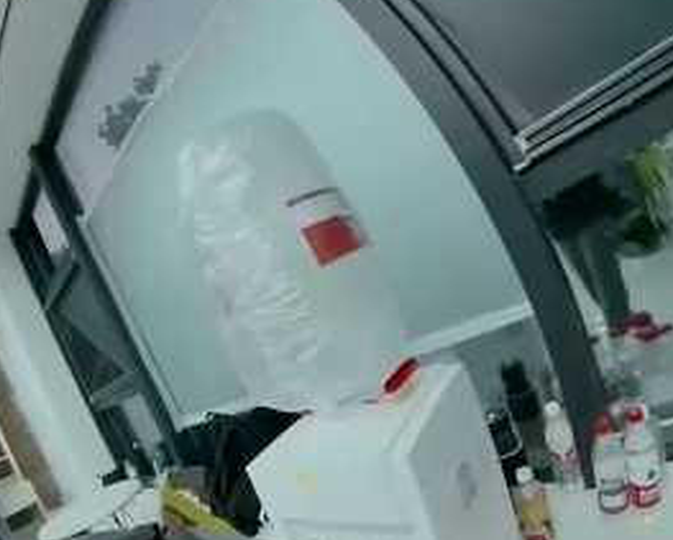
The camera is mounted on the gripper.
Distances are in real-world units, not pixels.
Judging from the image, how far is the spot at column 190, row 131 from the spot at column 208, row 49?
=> Approximately 0.31 m
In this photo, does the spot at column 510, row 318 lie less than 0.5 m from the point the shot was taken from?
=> No
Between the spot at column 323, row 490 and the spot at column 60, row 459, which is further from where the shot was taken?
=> The spot at column 60, row 459
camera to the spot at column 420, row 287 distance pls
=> Approximately 1.16 m
